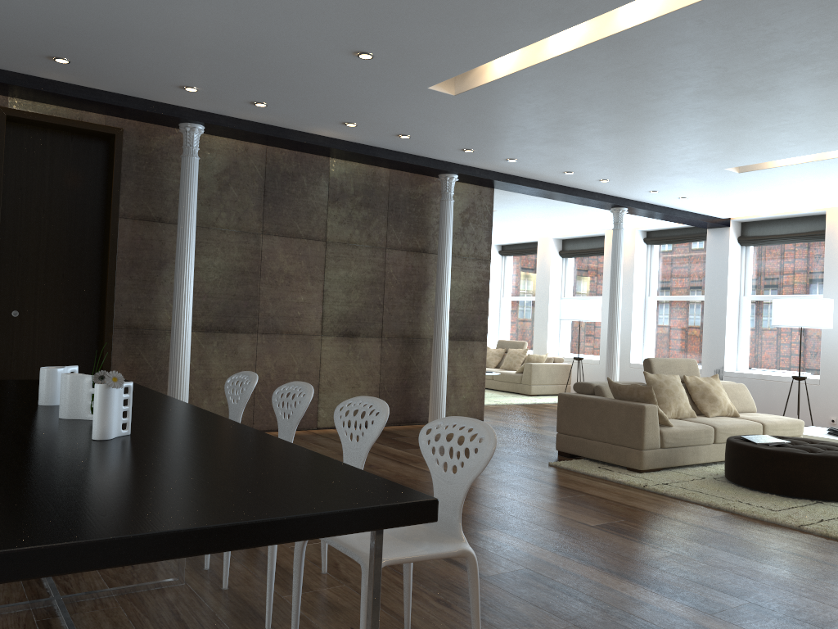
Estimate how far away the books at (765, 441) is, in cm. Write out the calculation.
Edge pixels: (740, 436), (789, 442)
Physical span ≈ 39.0 cm
Span in pixels = √((789 - 740)² + (442 - 436)²) = 49 px
Focal length ≈ 730 px
Distance = focal length × physical span / span in pixels = 730 × 39.0 / 49 = 581.0 cm
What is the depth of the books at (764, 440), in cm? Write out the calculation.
Edge pixels: (741, 436), (787, 441)
Physical span ≈ 36.9 cm
Span in pixels = √((787 - 741)² + (441 - 436)²) = 46 px
Distance = focal length × physical span / span in pixels = 730 × 36.9 / 46 = 585.6 cm
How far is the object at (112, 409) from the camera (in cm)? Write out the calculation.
Edge pixels: (113, 371), (111, 439)
Physical span ≈ 23.2 cm
Span in pixels = √((113 - 111)² + (439 - 371)²) = 68 px
Distance = focal length × physical span / span in pixels = 730 × 23.2 / 68 = 249.1 cm
